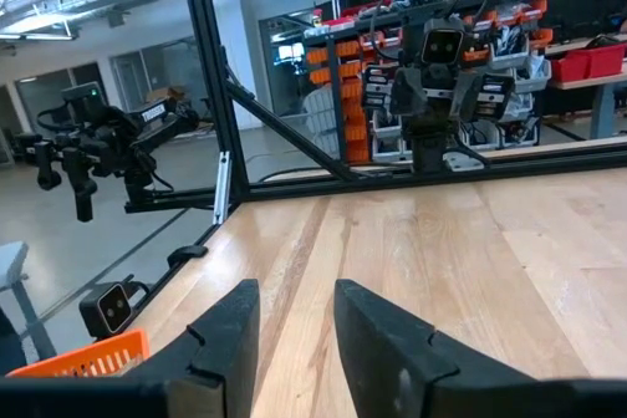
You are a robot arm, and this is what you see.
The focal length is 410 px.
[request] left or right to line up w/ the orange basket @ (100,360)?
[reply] Left
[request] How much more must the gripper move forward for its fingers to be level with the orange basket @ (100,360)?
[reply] 17.3 centimetres
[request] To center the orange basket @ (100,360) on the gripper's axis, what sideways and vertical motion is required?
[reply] Left by 13.9 centimetres, then down by 16.0 centimetres
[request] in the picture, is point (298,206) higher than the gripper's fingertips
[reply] Yes
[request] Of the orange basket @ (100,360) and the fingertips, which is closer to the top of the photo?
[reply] The fingertips
